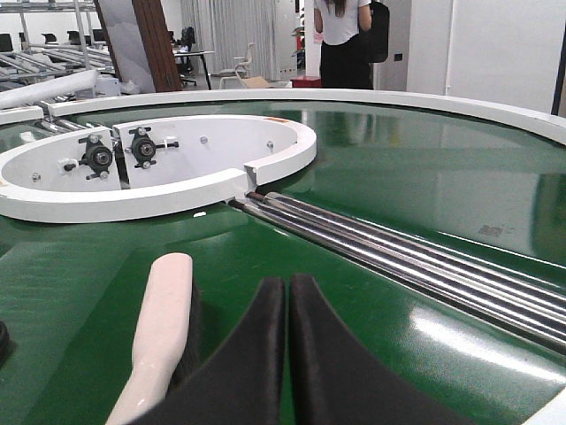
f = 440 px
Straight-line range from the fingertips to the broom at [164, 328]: 0.21 meters.
